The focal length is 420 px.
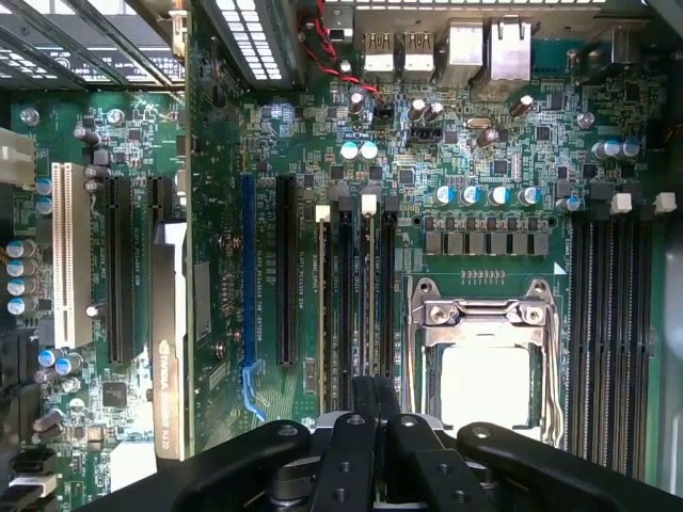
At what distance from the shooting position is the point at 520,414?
0.202 metres

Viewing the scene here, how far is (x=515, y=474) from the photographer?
0.092m

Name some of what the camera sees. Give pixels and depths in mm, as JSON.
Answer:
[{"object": "white latch", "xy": [369, 203], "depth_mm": 187}, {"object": "CPU socket", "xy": [496, 363], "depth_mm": 201}]

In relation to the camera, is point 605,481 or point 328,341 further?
point 328,341

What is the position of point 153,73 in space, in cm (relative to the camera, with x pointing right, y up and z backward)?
(-8.4, 8.4, -18.7)

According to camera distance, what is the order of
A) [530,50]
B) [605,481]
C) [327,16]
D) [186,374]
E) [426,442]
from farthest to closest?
[530,50]
[327,16]
[186,374]
[426,442]
[605,481]

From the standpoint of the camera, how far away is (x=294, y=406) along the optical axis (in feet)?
0.684

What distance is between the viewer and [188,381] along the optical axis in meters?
0.137

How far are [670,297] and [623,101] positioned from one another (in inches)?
3.89

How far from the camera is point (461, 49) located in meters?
0.175

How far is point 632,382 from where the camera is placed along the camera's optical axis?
20.7 cm

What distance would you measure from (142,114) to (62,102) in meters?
0.040

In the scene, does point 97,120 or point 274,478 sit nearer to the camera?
point 274,478

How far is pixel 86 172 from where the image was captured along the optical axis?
19.4 centimetres

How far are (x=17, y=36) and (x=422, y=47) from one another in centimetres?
16.0

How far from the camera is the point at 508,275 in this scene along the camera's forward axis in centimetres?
20.6

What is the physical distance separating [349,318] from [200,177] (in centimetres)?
9.9

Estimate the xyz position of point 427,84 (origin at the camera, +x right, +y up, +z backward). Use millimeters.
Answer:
(42, 85, -202)
